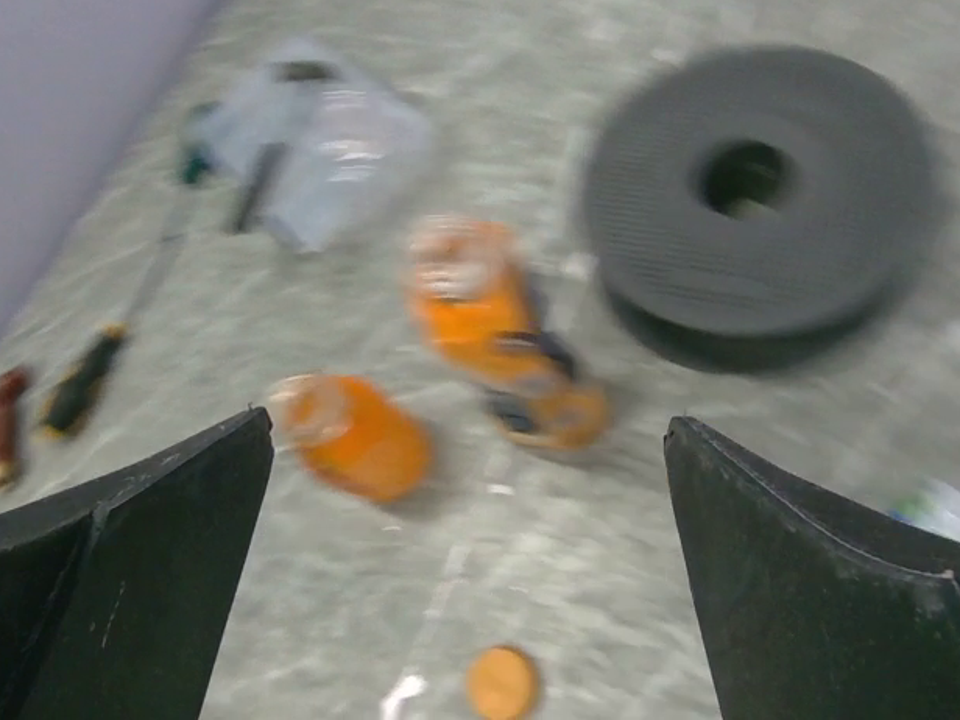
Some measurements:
Q: Which direction, right or left from the camera's perspective, does the short stubby orange bottle located at 476,300 travel if someone pushes it directly toward the black disc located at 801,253?
A: right
Q: Which way should a wrist camera swing, left or right, to re-center its view from the short stubby orange bottle located at 476,300 to the black disc?
A: right
